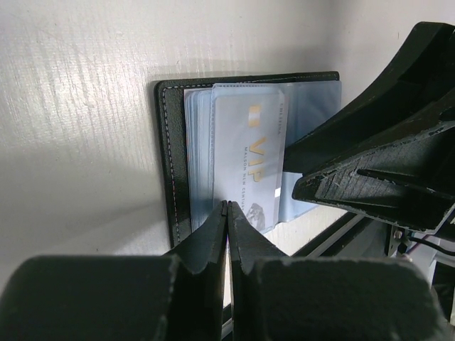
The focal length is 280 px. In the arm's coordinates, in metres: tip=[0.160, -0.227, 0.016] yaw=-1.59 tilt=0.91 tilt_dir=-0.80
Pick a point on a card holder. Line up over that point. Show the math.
Card holder: pixel (168, 91)
Where the gripper would land: (212, 201)
Gap right in the image ≈ -0.027 m
Gap up in the image ≈ 0.059 m
Image right, in the arm's axes = (cos(yaw), sin(yaw)) = (cos(-1.59), sin(-1.59)) = (-0.019, -1.000)
Image up, in the arm's axes = (-sin(yaw), cos(yaw)) = (1.000, -0.019)
Move = gap right × image right + gap up × image up = -0.027 × (-0.019, -1.000) + 0.059 × (1.000, -0.019) = (0.060, 0.026) m
Target = tip + move = (0.160, -0.227) + (0.060, 0.026) = (0.220, -0.201) m
Length of the move = √(0.060² + 0.026²) = 0.065 m
Lined up to begin with (within 0.02 m)? 0.065 ≥ 0.02, so no
